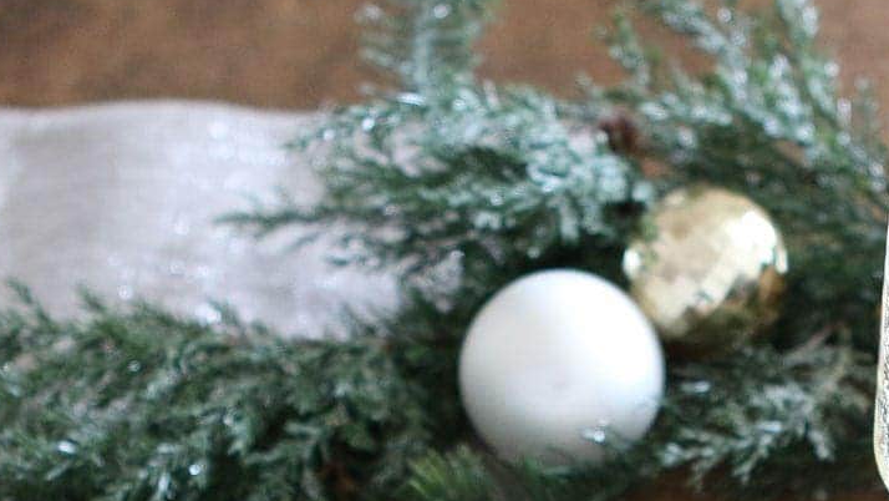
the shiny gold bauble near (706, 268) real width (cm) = 5
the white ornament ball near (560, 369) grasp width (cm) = 6
